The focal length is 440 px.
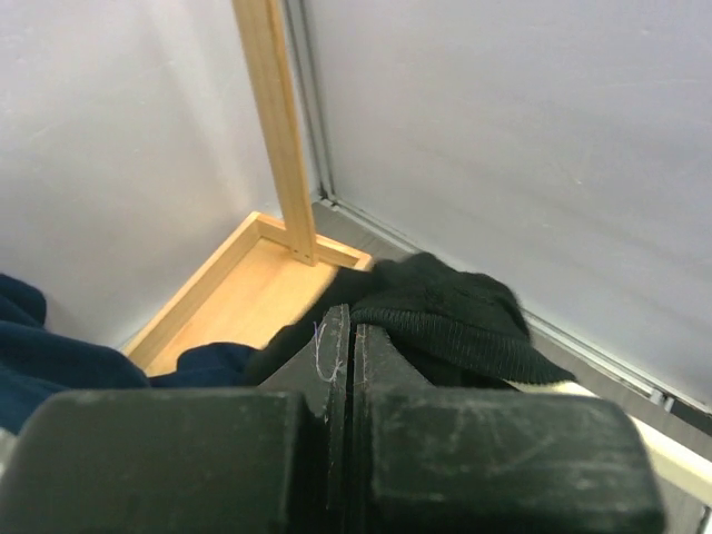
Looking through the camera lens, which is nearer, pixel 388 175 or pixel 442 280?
pixel 442 280

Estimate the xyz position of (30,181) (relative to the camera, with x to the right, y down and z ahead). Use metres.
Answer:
(-0.366, -0.098, 0.484)

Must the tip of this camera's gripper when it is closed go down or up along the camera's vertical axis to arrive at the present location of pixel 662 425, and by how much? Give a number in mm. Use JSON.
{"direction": "down", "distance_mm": 175}

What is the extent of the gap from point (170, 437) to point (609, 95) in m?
0.508

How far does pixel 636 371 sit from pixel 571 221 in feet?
0.792

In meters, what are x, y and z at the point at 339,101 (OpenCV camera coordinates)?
(-0.027, -0.270, 0.703)

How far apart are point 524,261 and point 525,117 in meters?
0.230

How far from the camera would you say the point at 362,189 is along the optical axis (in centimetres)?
82.0

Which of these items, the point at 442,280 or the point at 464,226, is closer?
the point at 442,280

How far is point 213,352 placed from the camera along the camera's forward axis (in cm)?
52.8

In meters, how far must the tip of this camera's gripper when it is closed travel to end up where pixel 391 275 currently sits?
0.021

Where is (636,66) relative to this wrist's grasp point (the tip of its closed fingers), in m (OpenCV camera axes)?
(0.259, -0.202, 0.245)

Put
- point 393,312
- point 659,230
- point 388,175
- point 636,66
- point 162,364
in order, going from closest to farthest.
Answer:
point 393,312, point 636,66, point 659,230, point 162,364, point 388,175

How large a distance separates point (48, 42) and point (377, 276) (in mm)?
487

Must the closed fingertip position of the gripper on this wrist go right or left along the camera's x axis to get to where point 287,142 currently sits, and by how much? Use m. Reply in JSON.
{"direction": "left", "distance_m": 0.081}

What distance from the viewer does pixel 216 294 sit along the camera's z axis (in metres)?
0.710

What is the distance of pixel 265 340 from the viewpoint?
2.121 feet

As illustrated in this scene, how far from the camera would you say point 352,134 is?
0.737m

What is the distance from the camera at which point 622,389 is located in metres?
0.560

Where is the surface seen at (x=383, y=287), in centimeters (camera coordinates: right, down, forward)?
(0.9, 0.6, 14.7)

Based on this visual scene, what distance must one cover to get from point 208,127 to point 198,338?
0.313 metres

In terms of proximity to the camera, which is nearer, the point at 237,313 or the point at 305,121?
the point at 237,313

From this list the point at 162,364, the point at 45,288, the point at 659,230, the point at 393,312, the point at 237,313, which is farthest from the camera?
the point at 237,313

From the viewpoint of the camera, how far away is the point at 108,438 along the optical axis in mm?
32

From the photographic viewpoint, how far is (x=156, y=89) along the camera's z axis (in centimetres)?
54.0

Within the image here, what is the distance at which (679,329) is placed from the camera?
0.541 meters

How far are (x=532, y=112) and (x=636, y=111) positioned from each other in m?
0.107
